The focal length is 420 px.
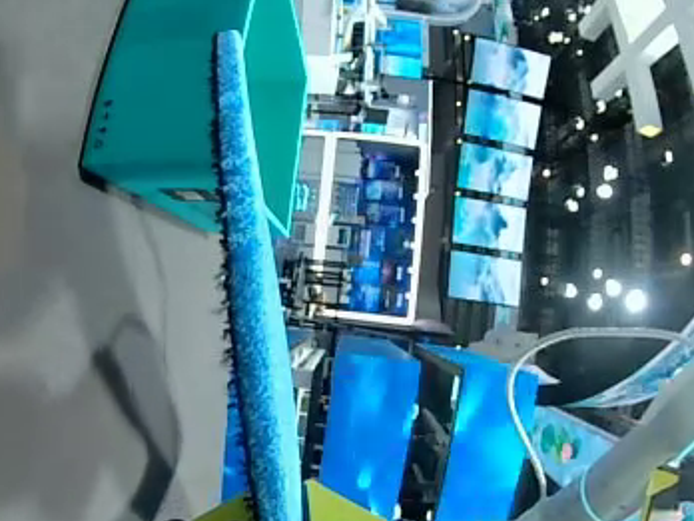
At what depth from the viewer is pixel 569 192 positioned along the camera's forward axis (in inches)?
254.49

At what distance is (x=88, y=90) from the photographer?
0.31 metres

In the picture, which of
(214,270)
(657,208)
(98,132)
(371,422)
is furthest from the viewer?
(657,208)

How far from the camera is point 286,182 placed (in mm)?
685

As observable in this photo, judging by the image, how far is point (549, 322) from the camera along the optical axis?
21.090 ft

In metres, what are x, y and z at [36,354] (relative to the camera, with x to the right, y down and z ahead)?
(-0.255, 0.068, 0.274)

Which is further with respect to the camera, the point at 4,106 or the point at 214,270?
the point at 214,270

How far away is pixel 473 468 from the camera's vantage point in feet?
7.41

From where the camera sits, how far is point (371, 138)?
678.0cm

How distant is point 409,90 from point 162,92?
23.447ft

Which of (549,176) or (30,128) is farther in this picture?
(549,176)

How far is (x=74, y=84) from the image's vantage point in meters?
0.29

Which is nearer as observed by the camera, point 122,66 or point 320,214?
point 122,66

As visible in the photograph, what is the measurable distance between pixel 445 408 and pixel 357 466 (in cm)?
68.5

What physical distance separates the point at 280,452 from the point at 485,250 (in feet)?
23.60

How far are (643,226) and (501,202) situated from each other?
2.58 meters

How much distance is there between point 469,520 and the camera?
2.21 metres

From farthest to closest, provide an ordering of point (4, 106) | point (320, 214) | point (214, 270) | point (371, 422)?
point (320, 214)
point (371, 422)
point (214, 270)
point (4, 106)

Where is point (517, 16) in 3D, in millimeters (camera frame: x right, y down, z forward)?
(3253, -4712, 6576)

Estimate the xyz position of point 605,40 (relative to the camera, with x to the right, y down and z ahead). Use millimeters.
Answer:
(4255, -3790, 5313)

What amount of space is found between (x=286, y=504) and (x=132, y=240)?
0.45 m

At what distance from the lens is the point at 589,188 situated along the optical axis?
5.98 metres

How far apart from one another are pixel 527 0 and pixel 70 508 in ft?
29.41
